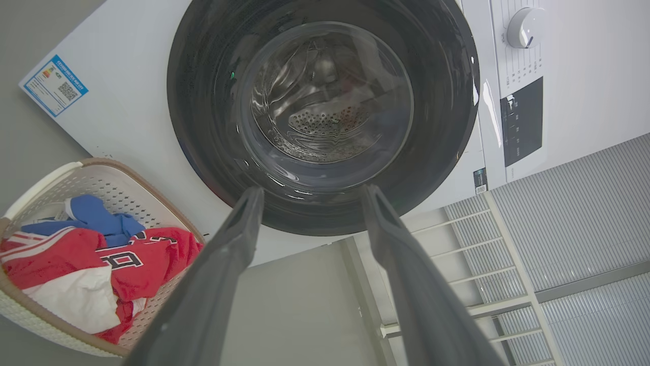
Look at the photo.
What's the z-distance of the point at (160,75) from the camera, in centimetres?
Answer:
Approximately 40.5 centimetres
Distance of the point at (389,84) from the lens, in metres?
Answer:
Approximately 0.426 metres
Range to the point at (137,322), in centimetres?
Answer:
Approximately 45.9 centimetres
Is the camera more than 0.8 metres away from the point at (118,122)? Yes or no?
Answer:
No
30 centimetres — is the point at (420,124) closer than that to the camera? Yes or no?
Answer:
No
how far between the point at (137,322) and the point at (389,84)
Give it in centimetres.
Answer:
Approximately 63.4 centimetres
